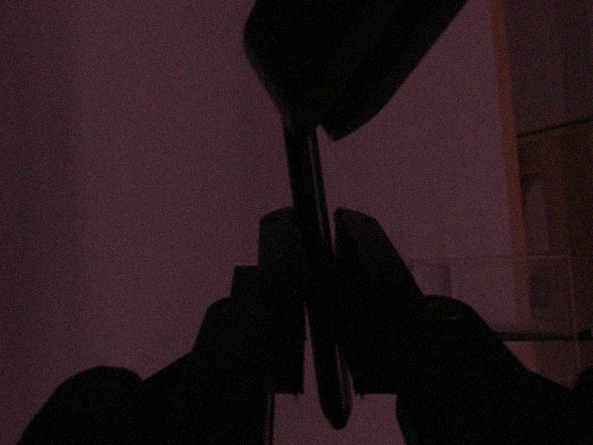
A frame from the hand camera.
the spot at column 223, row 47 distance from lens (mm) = 217
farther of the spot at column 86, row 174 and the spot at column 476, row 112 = spot at column 476, row 112
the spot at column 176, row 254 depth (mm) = 188
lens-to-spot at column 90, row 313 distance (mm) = 161
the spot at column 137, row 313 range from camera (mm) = 173
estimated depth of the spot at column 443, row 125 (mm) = 366
